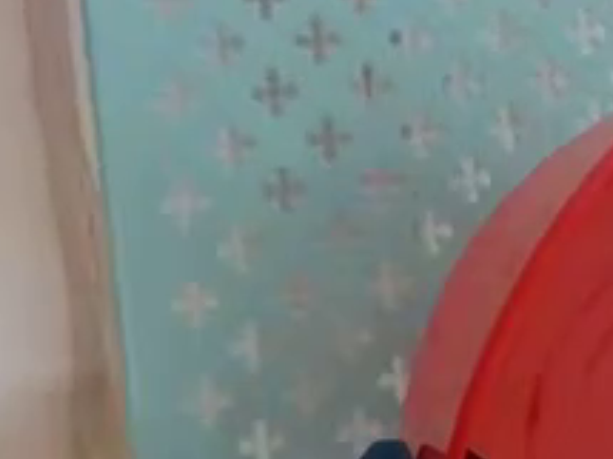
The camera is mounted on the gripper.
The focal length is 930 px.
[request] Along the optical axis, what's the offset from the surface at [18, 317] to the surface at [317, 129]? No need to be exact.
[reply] -79 mm.
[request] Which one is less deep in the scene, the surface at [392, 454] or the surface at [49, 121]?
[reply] The surface at [392, 454].
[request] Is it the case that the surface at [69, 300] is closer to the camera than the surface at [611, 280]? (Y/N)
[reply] N.
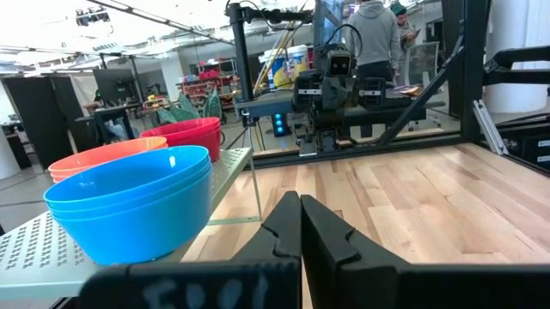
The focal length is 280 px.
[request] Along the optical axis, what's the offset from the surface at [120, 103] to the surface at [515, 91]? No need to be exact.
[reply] -1307 mm.
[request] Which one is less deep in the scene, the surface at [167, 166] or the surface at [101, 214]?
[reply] The surface at [101, 214].
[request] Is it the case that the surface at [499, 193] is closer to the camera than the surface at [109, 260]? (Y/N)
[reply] N.
